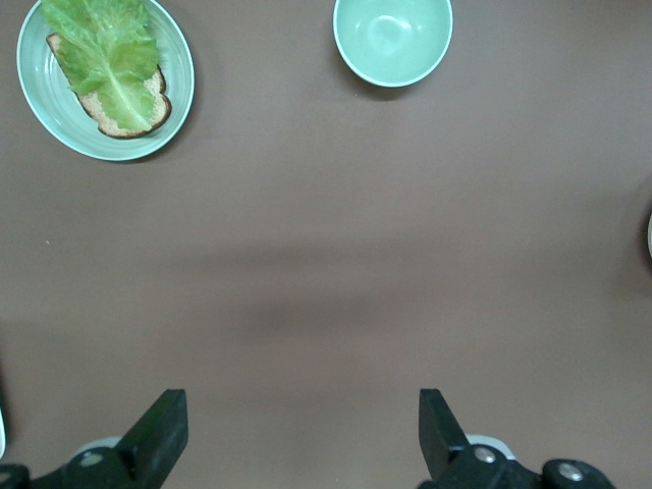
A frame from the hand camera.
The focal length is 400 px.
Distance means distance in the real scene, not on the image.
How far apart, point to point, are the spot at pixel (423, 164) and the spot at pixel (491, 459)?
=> 46.0 centimetres.
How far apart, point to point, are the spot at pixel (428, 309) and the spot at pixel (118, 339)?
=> 43.7 centimetres.
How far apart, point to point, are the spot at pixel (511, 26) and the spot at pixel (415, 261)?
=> 32.2 centimetres.
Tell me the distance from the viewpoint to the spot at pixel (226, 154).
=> 50.5 centimetres.
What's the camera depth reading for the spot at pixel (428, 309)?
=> 56.2 centimetres.
